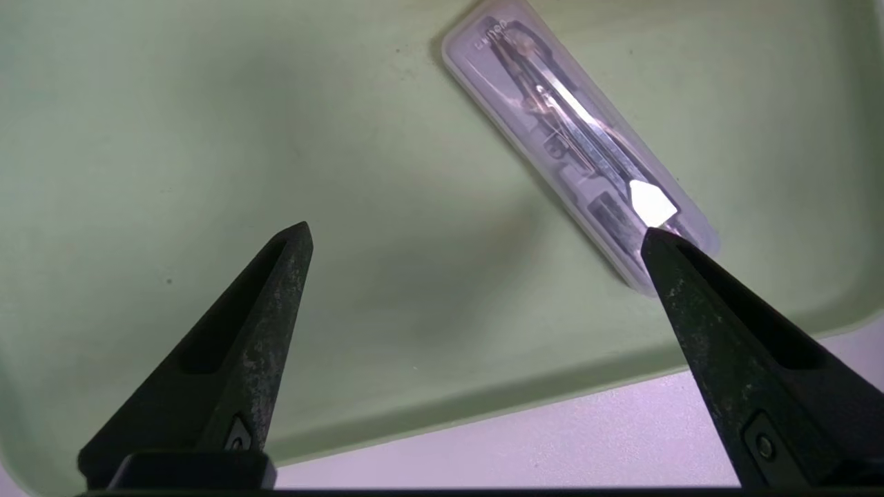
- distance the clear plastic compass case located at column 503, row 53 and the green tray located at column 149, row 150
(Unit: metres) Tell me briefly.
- That's roughly 0.150 m.
